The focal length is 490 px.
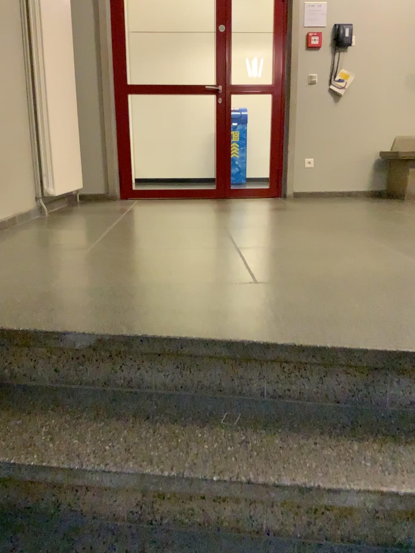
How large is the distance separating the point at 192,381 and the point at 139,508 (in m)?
0.34

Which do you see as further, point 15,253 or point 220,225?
point 220,225

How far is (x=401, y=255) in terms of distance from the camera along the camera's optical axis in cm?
220

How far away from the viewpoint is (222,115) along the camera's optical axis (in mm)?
4860

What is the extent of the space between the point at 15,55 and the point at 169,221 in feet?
4.78

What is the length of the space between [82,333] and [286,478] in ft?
2.10

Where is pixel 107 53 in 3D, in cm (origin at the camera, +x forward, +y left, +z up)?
(467, 96, 214)

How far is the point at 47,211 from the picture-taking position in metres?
3.74

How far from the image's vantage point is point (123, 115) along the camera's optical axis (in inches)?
190

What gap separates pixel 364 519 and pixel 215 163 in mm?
4293

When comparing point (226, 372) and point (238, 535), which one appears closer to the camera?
point (238, 535)

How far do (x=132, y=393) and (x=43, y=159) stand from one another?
282 cm

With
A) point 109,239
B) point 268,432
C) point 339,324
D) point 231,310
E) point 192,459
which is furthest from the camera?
point 109,239

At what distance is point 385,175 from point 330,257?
2987 millimetres

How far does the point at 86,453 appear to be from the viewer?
1.07 m

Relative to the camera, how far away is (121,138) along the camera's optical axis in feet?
15.9

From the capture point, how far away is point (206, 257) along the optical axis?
2.16 metres

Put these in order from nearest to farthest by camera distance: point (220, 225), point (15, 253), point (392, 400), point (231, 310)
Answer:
point (392, 400) → point (231, 310) → point (15, 253) → point (220, 225)

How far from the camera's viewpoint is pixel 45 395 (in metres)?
1.32

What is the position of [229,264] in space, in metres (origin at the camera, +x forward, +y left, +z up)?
(2.03, -0.09, 0.05)

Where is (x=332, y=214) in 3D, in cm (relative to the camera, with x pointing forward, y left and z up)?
(368, -94, 47)

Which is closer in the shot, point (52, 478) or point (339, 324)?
point (52, 478)

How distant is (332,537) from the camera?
103 cm
